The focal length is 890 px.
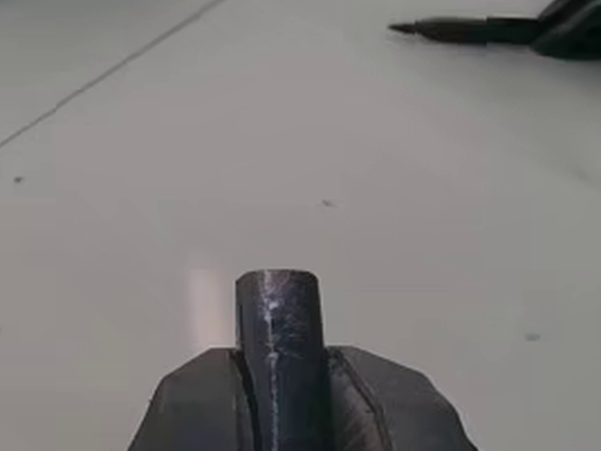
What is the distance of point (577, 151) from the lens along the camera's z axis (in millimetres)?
343

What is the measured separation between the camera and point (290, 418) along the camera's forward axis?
90 mm

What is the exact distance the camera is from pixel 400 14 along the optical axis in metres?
0.416

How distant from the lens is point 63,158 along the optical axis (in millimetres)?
324

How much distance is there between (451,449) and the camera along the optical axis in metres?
0.075

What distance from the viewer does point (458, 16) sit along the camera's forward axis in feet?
1.364

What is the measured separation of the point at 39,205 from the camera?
302mm
